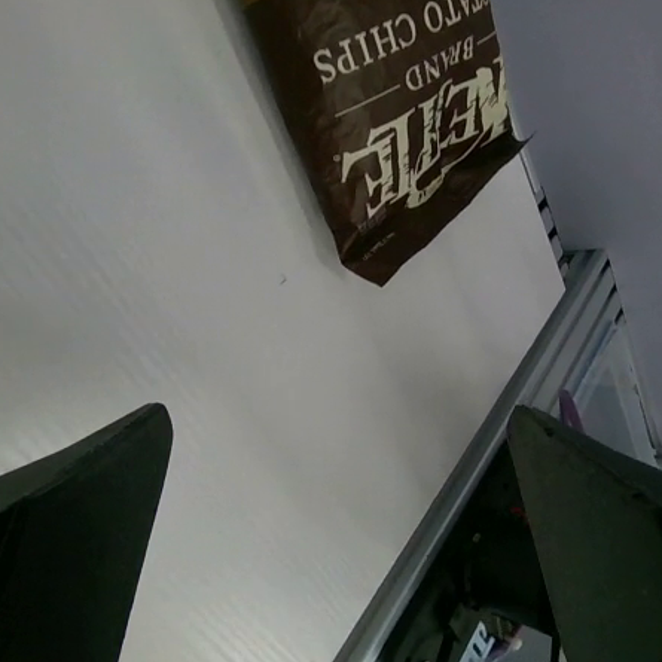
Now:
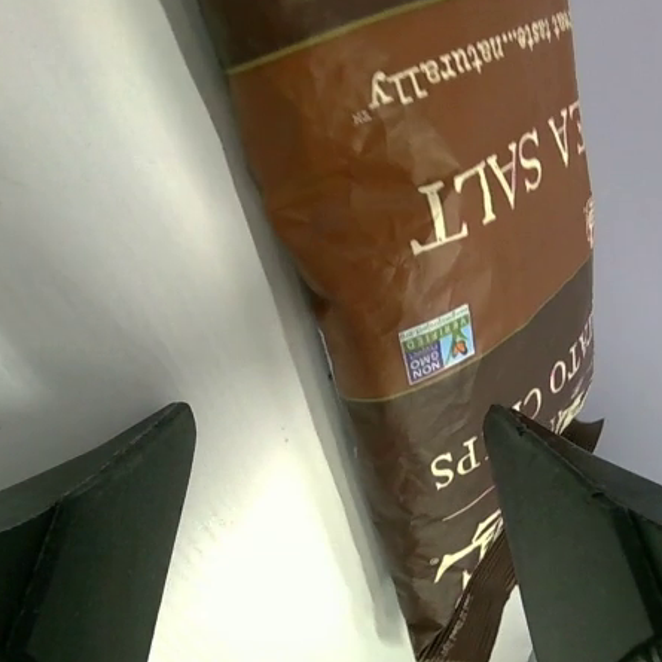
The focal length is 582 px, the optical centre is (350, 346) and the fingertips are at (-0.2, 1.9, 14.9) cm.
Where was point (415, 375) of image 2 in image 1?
out of view
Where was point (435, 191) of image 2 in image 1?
out of view
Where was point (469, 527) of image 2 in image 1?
[363, 130]
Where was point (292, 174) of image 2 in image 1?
out of view
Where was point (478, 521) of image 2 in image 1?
[370, 126]
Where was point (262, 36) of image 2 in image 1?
out of view
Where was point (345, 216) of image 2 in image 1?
out of view
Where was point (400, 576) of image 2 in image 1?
[317, 181]
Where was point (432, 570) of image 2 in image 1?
[337, 168]
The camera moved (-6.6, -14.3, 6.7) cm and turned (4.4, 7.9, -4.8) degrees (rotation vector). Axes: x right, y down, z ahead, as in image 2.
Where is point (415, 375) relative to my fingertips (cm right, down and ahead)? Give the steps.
Same point in image 1: out of view, so can't triangulate
Depth ≈ 17.1 cm
Right of the camera = (x − centre x) × depth ÷ focal length = (415 − 350) × 17.1 ÷ 582 = 1.9 cm
Down from the camera = (y − centre y) × depth ÷ focal length = (375 − 346) × 17.1 ÷ 582 = 0.9 cm
From the fingertips = (right, down, depth) − fingertips = (1.9, 0.9, 17.1) − (-0.2, 1.9, 14.9) = (2.1, -1.0, 2.2) cm
Between the fingers? no
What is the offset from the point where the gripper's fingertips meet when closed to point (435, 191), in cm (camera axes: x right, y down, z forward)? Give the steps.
Same point in image 1: out of view, so can't triangulate
Depth ≈ 15.3 cm
Right of the camera = (x − centre x) × depth ÷ focal length = (435 − 350) × 15.3 ÷ 582 = 2.2 cm
Down from the camera = (y − centre y) × depth ÷ focal length = (191 − 346) × 15.3 ÷ 582 = -4.1 cm
From the fingertips = (right, down, depth) − fingertips = (2.2, -4.1, 15.3) − (-0.2, 1.9, 14.9) = (2.4, -6.0, 0.4) cm
Between the fingers? no
